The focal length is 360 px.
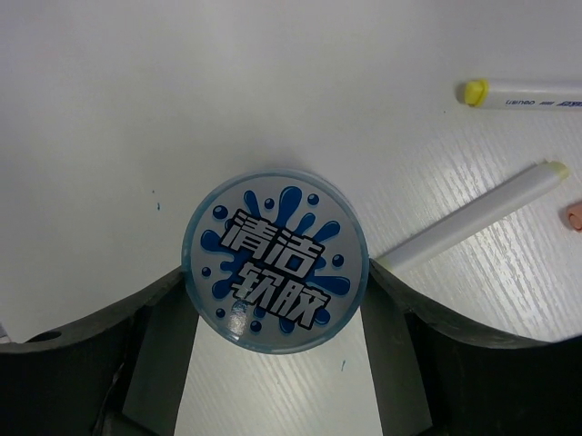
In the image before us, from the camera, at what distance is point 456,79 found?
6.70 inches

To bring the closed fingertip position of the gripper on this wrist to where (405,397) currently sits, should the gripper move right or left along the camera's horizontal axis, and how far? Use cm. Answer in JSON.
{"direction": "right", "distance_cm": 3.2}

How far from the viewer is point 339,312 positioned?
0.118 meters

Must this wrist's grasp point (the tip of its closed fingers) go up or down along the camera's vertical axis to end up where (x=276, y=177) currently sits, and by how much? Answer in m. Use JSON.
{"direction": "up", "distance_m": 0.033}

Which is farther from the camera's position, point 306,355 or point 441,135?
point 306,355

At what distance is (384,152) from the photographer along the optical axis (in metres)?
0.179

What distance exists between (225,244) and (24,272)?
0.564ft

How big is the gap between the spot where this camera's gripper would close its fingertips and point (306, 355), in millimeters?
74

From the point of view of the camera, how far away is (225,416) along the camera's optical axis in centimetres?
20.8

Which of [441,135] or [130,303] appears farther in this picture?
[441,135]

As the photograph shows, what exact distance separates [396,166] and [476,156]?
0.038m

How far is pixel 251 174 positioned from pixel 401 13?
11.8cm

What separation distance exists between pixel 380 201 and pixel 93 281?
17.0cm

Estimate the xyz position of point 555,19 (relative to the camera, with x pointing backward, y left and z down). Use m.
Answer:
(-0.161, -0.119, -0.091)

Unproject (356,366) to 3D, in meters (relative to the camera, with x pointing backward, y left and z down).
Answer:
(-0.194, -0.035, 0.079)

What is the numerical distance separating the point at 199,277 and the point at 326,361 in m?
0.107

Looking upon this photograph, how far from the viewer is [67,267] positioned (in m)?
0.211

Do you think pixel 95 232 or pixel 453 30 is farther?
pixel 95 232

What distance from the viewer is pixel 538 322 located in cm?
17.8

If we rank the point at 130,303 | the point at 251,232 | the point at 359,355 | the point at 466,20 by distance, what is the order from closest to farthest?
the point at 130,303 → the point at 251,232 → the point at 466,20 → the point at 359,355

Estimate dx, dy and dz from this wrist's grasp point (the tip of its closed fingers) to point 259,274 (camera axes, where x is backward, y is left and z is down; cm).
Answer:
(3.1, 0.6, -0.1)

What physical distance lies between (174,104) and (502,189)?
17.1 cm

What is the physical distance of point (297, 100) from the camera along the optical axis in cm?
18.1

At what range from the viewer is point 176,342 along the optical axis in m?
0.113

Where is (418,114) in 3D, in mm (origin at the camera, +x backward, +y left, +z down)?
(-174, -61, -52)

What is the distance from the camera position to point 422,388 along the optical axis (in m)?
0.075

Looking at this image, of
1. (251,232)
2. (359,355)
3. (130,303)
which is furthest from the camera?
(359,355)
